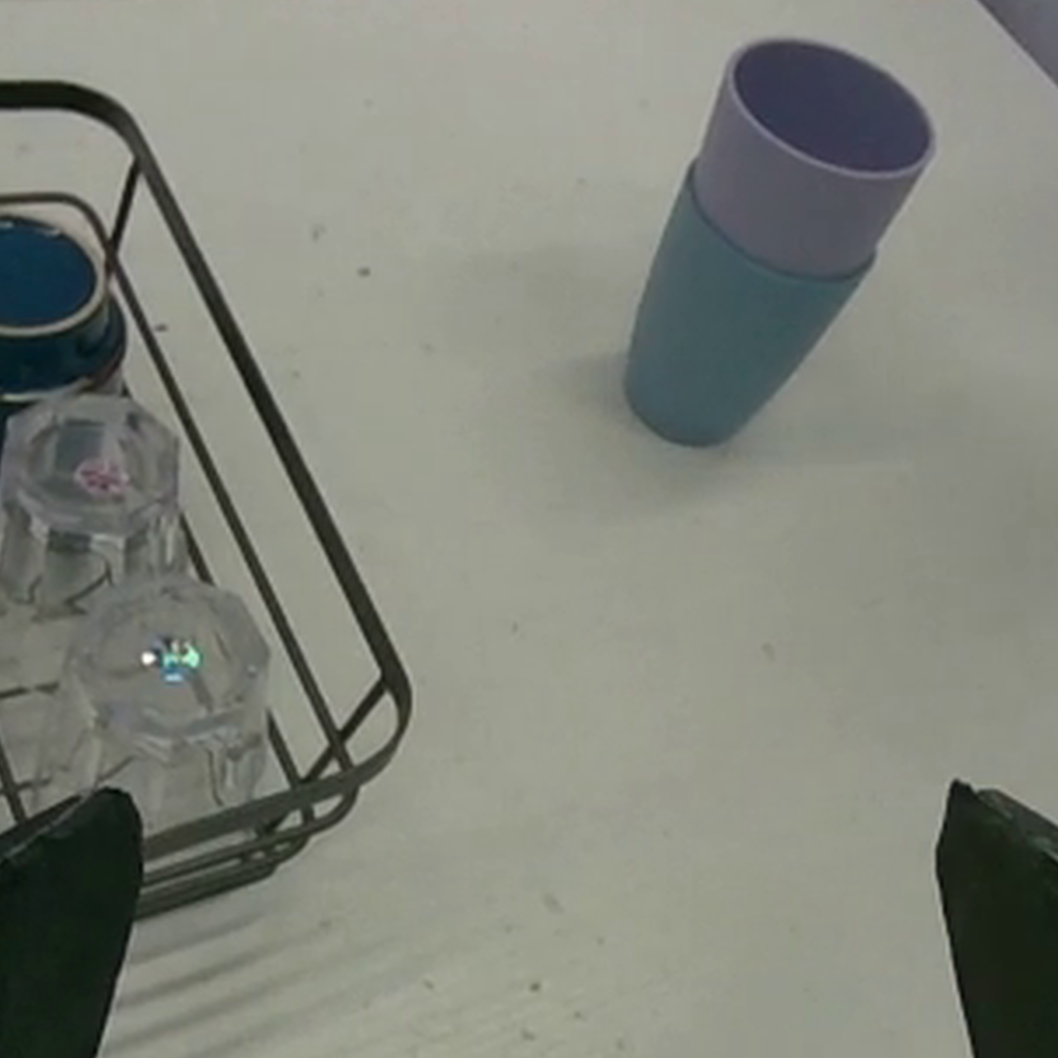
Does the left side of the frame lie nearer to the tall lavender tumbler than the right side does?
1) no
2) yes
1)
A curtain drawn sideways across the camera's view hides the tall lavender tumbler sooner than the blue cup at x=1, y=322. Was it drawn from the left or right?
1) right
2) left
1)
